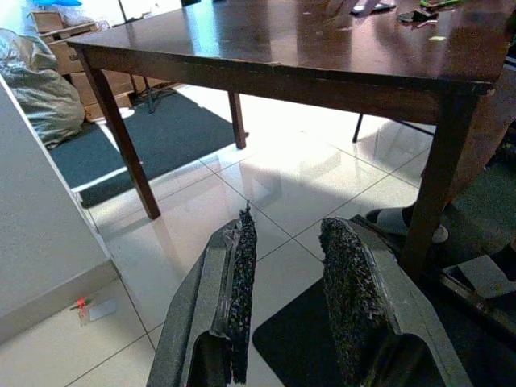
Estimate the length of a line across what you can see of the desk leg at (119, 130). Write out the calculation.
Actual span ≈ 55.2 cm
Opposite edges: (92, 67), (157, 217)
Span in the image = sqrt((157 - 92)^2 + (217 - 67)^2) = 163 px
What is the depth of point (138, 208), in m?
1.291
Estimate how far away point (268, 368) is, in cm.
78.5
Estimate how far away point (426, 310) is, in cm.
7.2
